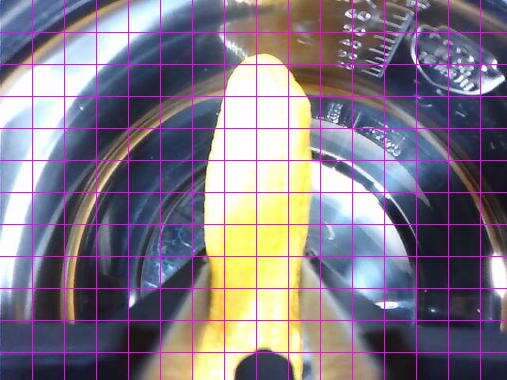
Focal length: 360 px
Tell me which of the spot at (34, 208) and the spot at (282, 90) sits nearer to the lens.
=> the spot at (282, 90)
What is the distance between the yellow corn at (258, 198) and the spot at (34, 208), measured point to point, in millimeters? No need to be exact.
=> 94 mm
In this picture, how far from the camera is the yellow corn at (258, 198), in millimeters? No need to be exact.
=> 108 mm
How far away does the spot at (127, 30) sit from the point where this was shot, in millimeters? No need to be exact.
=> 124 mm
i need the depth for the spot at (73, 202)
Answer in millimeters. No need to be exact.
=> 156 mm
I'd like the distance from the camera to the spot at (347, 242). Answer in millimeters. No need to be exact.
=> 189 mm
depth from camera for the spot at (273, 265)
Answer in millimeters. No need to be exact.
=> 113 mm
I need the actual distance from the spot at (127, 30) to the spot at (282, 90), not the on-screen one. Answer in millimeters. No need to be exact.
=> 60 mm
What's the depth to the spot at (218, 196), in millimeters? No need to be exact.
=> 110 mm
